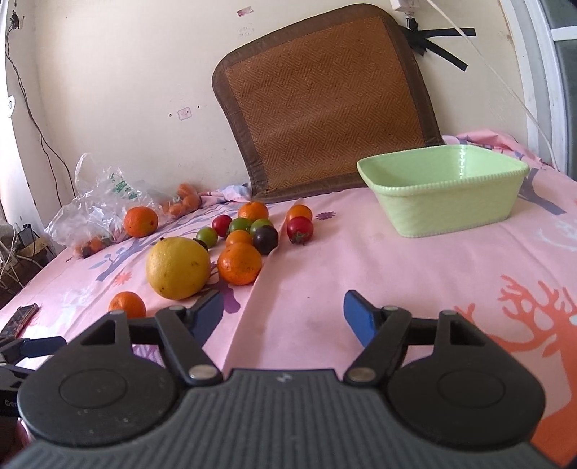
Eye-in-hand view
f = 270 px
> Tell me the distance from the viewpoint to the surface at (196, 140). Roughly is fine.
22 in
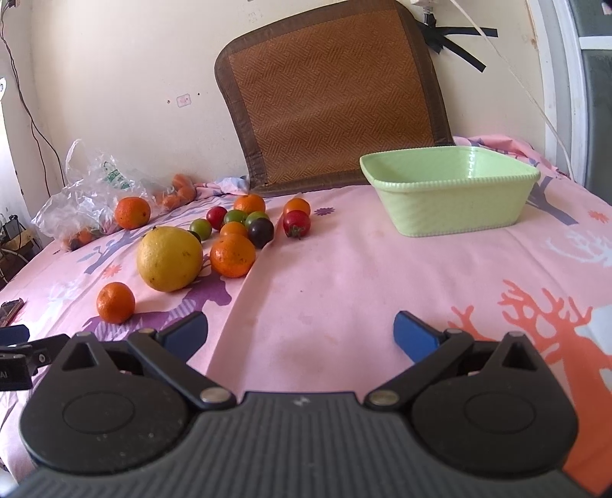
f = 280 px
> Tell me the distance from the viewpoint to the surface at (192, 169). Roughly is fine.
23 in
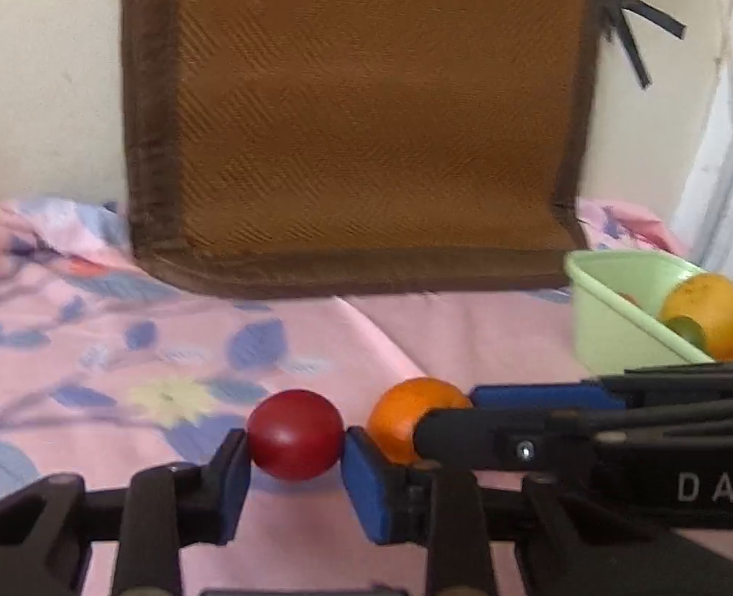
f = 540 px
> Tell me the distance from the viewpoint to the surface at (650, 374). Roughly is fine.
7 in
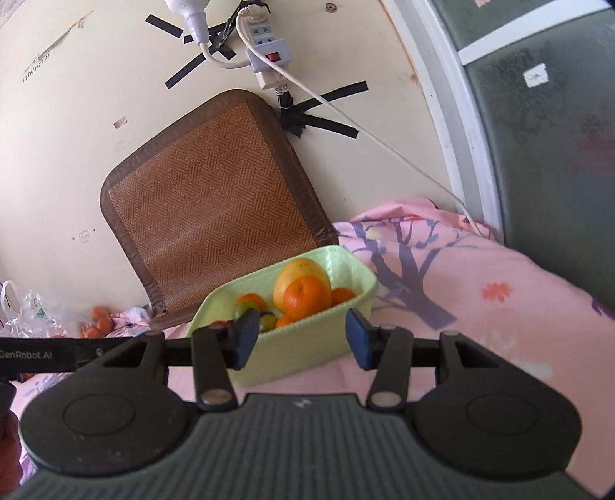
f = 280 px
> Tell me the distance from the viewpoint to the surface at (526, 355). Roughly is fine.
5 in
